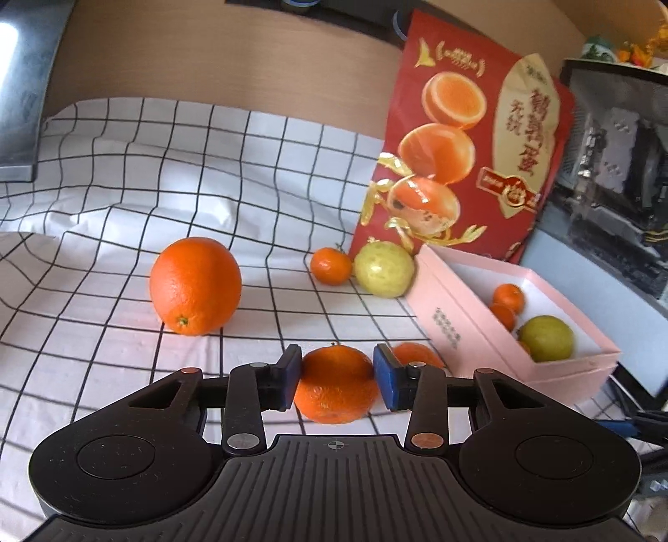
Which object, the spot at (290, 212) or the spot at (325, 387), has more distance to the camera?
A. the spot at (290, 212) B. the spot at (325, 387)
A
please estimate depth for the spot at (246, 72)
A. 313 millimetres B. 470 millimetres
A
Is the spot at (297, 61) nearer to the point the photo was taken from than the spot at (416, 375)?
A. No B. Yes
A
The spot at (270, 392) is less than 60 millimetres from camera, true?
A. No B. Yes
A
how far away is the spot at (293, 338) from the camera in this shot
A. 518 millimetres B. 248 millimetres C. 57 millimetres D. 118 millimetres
B
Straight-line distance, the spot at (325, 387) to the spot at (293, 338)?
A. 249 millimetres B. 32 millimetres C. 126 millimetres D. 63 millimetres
C
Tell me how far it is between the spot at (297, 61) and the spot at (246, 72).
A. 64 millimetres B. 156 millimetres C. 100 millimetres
A
